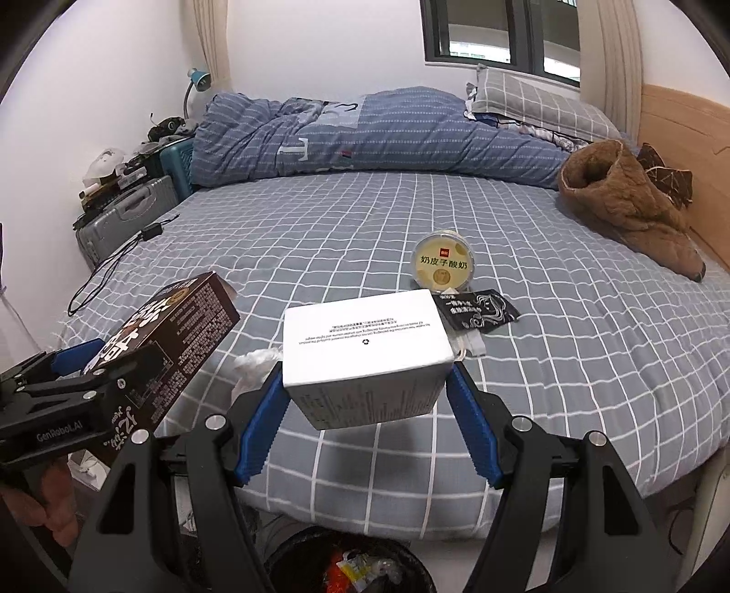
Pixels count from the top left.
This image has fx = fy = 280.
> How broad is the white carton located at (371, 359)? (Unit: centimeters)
about 6.6 cm
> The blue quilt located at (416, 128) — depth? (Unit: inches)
about 30.8 in
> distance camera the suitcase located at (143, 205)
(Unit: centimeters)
about 74.9 cm
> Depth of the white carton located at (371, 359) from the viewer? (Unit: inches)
about 4.2 in
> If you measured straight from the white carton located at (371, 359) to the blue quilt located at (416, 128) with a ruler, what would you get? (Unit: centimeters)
about 89.5 cm
